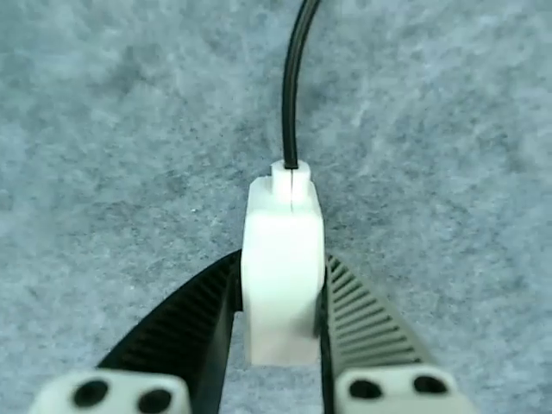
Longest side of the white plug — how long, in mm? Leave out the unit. 60
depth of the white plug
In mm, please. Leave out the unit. 98
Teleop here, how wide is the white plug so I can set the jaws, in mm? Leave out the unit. 22
